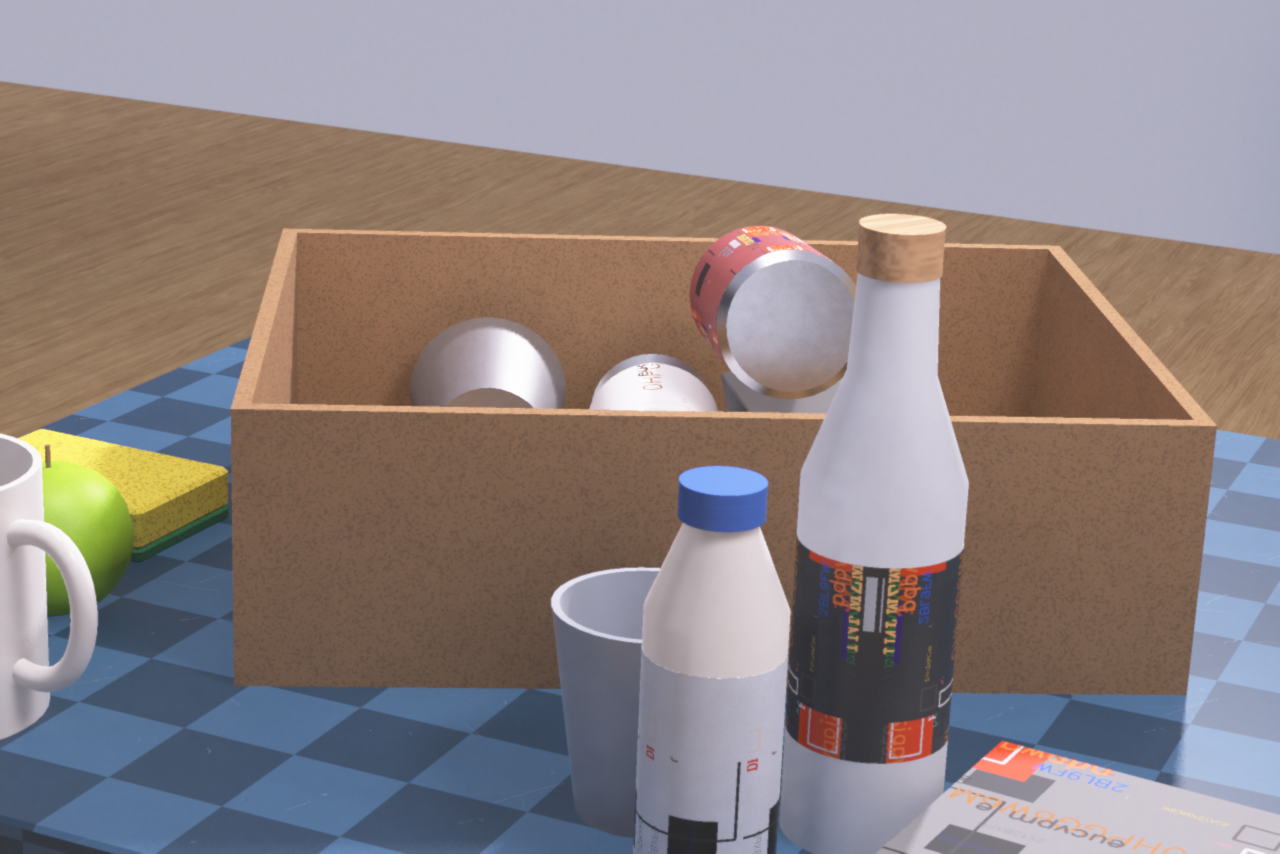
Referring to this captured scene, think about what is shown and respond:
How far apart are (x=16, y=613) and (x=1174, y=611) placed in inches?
18.59

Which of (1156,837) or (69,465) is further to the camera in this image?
(69,465)

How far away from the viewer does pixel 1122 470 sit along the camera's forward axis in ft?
3.48

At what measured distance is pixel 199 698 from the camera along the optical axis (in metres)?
1.05

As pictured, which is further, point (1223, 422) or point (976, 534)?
point (1223, 422)

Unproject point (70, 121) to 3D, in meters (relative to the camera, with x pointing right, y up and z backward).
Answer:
(-1.377, 0.738, -6.253)

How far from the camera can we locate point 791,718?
3.096ft

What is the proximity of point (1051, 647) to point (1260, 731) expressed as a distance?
91 mm

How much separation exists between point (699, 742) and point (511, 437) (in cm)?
20.8

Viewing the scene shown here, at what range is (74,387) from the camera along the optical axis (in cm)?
424.4

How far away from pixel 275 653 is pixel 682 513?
26.3 cm

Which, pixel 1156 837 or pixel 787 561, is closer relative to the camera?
pixel 1156 837

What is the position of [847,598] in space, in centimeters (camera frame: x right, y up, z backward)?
(7.3, -6.0, -91.0)

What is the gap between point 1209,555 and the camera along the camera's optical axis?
49.50 inches

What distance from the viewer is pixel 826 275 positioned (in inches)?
44.25

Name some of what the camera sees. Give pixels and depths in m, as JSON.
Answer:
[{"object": "bottle", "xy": [877, 565], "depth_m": 0.903}, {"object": "mug", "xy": [28, 594], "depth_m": 1.008}]

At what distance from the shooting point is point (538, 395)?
1.26 m

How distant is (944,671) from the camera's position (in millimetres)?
929
